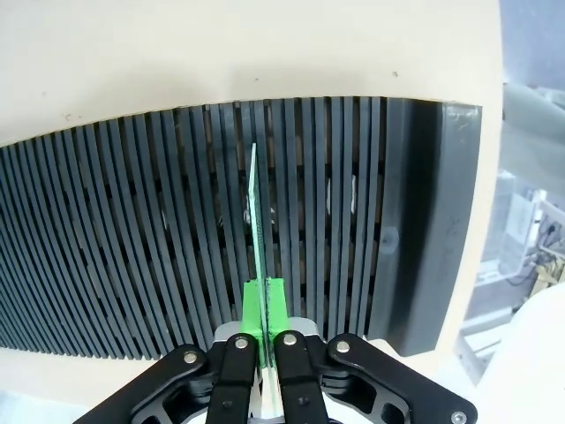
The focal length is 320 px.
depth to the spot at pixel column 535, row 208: 124.5 centimetres.
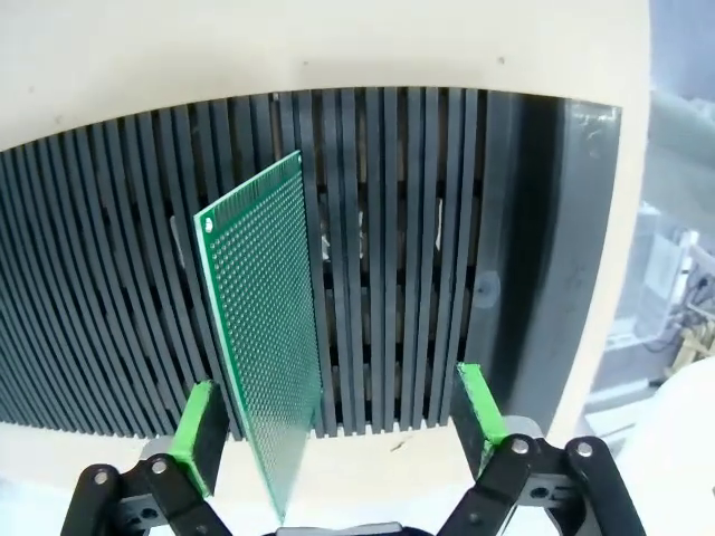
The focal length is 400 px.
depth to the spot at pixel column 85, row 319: 17.0 centimetres.
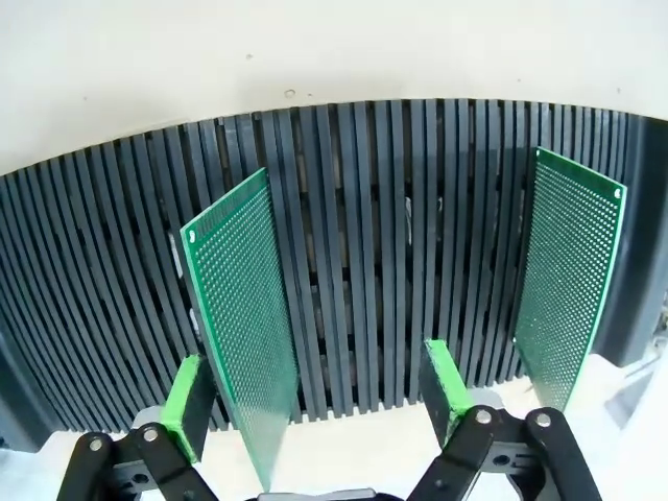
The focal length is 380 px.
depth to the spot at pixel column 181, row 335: 18.2 centimetres.
